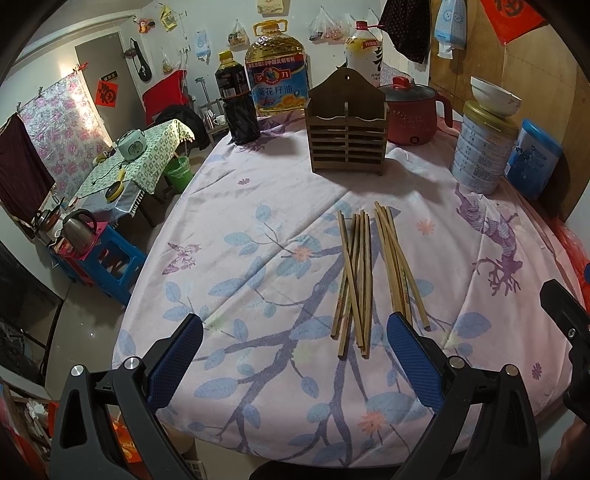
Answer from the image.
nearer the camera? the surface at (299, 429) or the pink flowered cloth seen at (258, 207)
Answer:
the surface at (299, 429)
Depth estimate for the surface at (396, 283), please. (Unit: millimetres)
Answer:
264mm
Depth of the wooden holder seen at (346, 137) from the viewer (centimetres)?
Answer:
35.5cm
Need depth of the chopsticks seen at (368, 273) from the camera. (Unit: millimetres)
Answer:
282mm
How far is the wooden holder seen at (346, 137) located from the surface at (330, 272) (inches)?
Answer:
9.4in
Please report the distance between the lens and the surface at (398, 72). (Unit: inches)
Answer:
31.4in
